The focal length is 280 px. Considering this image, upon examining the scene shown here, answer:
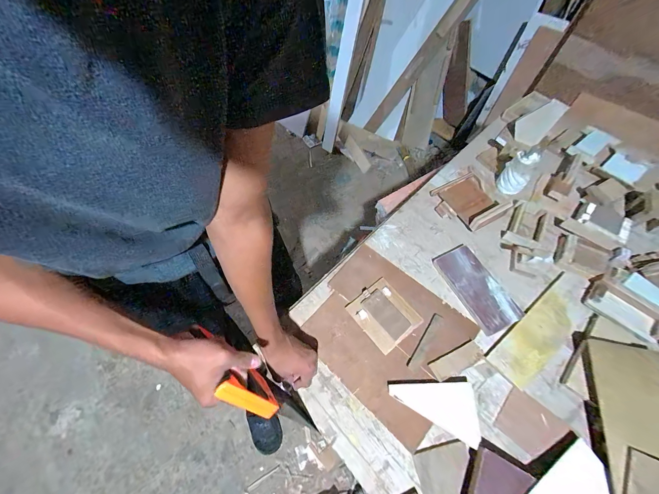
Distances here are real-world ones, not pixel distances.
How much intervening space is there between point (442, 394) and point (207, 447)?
3.405 ft

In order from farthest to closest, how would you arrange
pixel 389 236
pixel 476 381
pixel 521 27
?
pixel 521 27 → pixel 389 236 → pixel 476 381

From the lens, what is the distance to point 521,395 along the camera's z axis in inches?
21.17

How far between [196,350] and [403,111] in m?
1.977

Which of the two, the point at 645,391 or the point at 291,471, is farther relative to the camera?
the point at 291,471

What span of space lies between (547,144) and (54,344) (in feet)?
7.139

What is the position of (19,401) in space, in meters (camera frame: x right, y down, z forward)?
(-1.366, 0.683, 1.227)

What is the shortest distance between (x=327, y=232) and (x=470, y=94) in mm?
1329

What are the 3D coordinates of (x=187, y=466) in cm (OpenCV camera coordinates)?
(-55.3, 85.6, 108.6)

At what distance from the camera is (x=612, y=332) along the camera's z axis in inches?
22.92

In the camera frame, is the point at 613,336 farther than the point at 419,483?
Yes

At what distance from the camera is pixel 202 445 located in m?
1.107

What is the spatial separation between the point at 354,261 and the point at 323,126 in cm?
152.0

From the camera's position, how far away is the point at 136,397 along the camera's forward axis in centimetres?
121.6

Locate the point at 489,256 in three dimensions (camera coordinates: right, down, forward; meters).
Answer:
(0.398, 0.024, 0.691)

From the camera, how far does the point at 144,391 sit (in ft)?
4.028

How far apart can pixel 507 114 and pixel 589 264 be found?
568 mm

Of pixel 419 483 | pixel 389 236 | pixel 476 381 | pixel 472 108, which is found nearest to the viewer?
pixel 419 483

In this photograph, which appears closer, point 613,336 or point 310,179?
point 613,336

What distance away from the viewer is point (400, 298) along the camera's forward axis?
0.627m

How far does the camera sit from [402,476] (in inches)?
19.43

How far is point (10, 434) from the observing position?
1170mm

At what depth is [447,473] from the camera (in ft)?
1.604
